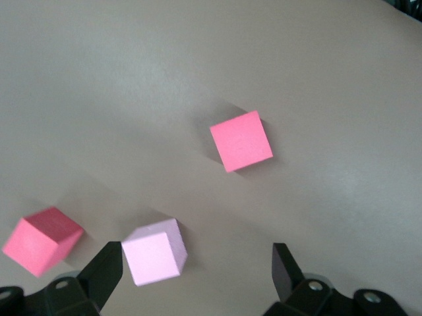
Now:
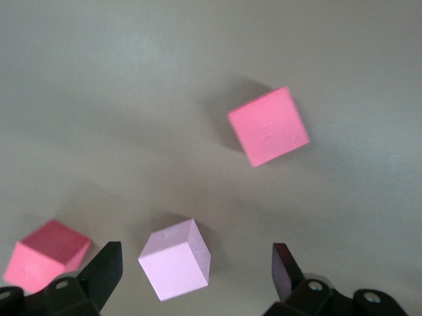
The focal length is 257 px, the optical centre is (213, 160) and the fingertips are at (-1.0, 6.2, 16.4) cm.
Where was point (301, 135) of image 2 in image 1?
[267, 150]
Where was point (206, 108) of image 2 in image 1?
[196, 124]
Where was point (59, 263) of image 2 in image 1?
[53, 241]
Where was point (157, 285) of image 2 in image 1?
[134, 269]
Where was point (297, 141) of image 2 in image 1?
[263, 155]
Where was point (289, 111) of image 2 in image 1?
[258, 130]
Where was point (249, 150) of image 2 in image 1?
[224, 158]
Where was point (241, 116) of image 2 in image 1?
[220, 130]
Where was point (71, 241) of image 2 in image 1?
[67, 226]
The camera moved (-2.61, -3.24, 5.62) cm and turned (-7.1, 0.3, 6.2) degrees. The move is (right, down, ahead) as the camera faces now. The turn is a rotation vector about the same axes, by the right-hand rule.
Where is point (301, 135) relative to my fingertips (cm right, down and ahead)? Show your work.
Match in image 1: (267, 150)
Lens distortion: small
Without the rotation = (267, 150) rotated by (7.1, -0.3, -6.2) degrees = (263, 112)
Parallax in x = 263 - 301 = -38 px
Pixels from centre = 263 - 213 = 50 px
Depth = (focal length × move right - pixels from centre × move ahead) / parallax = (257 × (-2.61) - 50 × 5.62) / (-38) = (-670.77 - 281) / (-38) = -951.77 / (-38) = 25.0 cm
Right of the camera = (x - centre x) × depth / focal length = (301 - 213) × 25.0 / 257 = 8.6 cm
Down from the camera = (y - centre y) × depth / focal length = (135 - 160) × 25.0 / 257 = -2.4 cm
Offset = (right, down, depth) - fingertips = (8.6, -2.4, 25.0) - (-1.0, 6.2, 16.4) = (9.6, -8.6, 8.6) cm
Between the fingers? no
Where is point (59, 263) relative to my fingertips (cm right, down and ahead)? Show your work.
Match in image 1: (53, 241)
Lens distortion: small
Without the rotation = (53, 241) rotated by (7.1, -0.3, -6.2) degrees = (64, 224)
Parallax in y = 224 - 263 = -39 px
Pixels from centre = 224 - 160 = 64 px
Depth = (focal length × move down - pixels from centre × move ahead) / parallax = (257 × (-3.24) - 64 × 5.62) / (-39) = (-832.68 - 359.68) / (-39) = -1192.36 / (-39) = 30.6 cm
Right of the camera ≈ -18.7 cm
Down from the camera ≈ 12.4 cm
Offset = (right, down, depth) - fingertips = (-18.7, 12.4, 30.6) - (-1.0, 6.2, 16.4) = (-17.7, 6.2, 14.2) cm
Between the fingers? no
